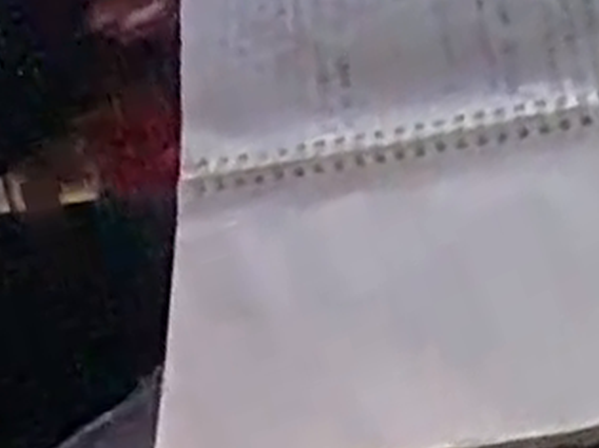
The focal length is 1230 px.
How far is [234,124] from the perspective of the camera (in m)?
0.528

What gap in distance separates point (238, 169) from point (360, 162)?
5.2 cm

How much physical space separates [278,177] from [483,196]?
0.087 metres

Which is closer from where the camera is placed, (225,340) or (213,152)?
(225,340)

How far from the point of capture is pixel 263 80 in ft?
1.758

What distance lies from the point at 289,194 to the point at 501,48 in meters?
0.106

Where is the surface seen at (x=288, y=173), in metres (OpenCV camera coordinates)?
(-0.005, -0.021, 0.508)

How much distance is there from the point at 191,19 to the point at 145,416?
0.613 ft

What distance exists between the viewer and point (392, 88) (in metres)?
0.510

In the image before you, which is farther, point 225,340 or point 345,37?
point 345,37

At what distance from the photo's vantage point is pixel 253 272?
490 mm

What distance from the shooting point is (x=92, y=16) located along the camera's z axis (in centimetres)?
60.5

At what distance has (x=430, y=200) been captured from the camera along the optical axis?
48.6cm

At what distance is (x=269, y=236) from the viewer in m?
0.498

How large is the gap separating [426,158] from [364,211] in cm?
3.4

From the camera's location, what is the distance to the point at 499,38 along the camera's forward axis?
1.653 feet

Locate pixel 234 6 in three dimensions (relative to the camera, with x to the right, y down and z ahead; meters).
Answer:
(-0.029, -0.098, 0.553)

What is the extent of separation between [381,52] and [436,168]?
0.199 ft

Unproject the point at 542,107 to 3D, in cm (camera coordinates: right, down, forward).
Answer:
(9.8, -4.7, 48.7)

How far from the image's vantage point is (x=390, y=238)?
1.581 feet
